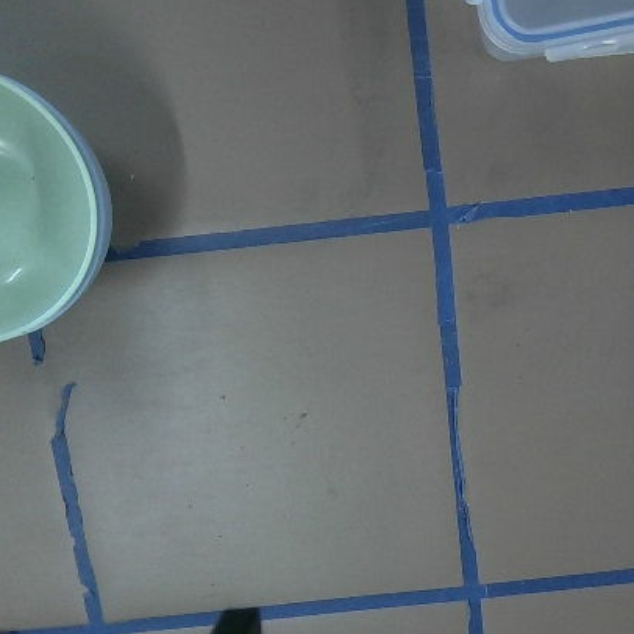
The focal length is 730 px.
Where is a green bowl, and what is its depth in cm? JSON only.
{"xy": [17, 214], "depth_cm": 41.3}
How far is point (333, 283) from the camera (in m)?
0.43
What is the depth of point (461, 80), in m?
0.41
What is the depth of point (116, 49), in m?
0.41
